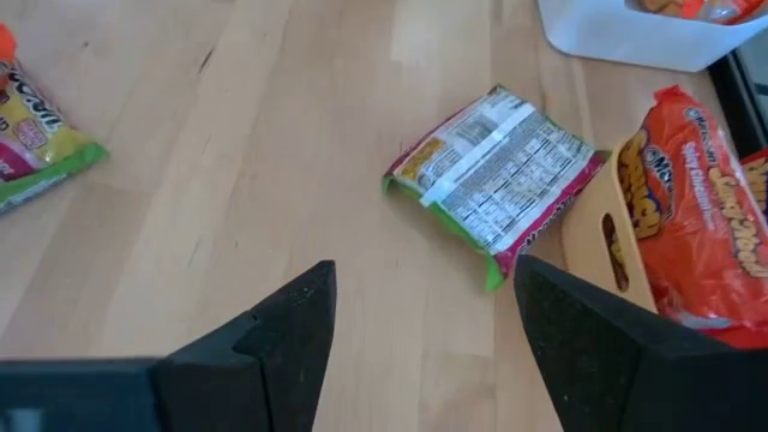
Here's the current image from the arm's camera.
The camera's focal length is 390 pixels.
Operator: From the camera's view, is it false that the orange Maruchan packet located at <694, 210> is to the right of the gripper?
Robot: no
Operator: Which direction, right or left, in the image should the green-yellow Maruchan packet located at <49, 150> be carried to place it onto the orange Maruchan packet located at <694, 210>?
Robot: right
